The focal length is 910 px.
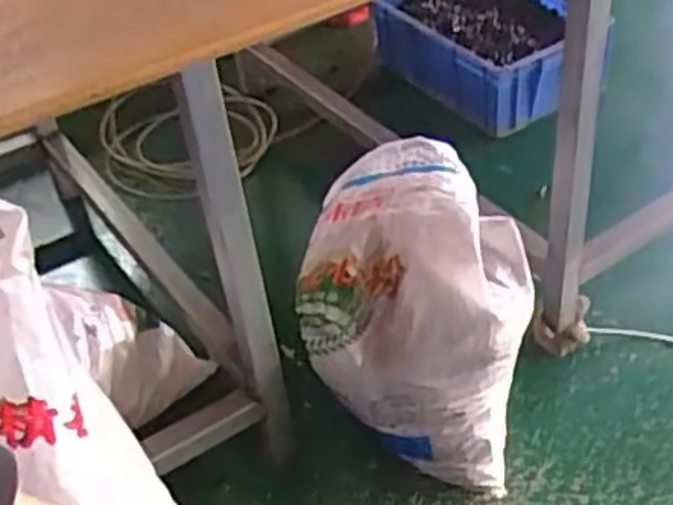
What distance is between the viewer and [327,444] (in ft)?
4.478

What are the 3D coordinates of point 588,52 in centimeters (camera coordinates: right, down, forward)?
(31.3, -24.7, 112.8)

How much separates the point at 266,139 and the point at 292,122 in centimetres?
8.8

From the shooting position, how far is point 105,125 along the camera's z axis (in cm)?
214.0

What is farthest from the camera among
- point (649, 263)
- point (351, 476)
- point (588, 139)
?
point (649, 263)

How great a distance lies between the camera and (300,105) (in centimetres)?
207.8

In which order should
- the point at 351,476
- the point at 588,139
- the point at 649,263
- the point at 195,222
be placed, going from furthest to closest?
the point at 195,222 → the point at 649,263 → the point at 351,476 → the point at 588,139

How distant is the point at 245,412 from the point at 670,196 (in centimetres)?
80.3

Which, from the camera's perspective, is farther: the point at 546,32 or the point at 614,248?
the point at 546,32

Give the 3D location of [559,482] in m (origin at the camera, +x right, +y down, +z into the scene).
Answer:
(0.332, 0.343, 1.316)

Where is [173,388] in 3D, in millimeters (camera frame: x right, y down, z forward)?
(-266, 226, 1530)

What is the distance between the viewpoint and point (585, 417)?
1.401 m

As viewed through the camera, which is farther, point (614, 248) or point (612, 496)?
point (614, 248)

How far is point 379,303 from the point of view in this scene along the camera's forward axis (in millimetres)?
1322

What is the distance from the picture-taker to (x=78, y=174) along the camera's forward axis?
1860 millimetres

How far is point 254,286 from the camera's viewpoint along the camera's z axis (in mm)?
1231

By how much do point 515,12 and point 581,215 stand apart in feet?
3.296

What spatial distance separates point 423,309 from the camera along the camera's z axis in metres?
1.296

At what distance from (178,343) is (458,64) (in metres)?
0.964

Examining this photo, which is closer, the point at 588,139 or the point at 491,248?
the point at 588,139

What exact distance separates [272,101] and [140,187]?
1.201 feet

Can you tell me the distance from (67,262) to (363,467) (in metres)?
0.921

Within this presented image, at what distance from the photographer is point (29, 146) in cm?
201.4
